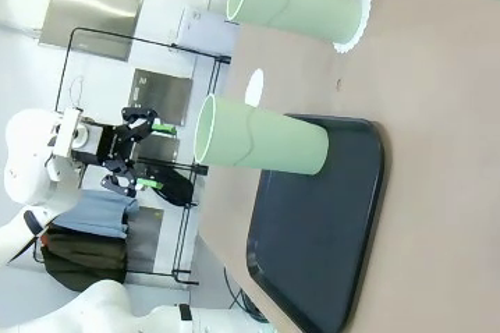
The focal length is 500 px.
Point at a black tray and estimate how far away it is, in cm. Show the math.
Pixel: (311, 222)
Endpoints: (291, 318), (335, 117)
Size in pixels = √((335 - 291)² + (318 - 117)²) = 206 px
True size ≈ 26.5 cm
Depth = focal length · true size / size in pixels = 500 · 26.5 / 206 = 64.3 cm
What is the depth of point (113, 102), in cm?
406.4
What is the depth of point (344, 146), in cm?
59.9
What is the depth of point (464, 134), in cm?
41.3
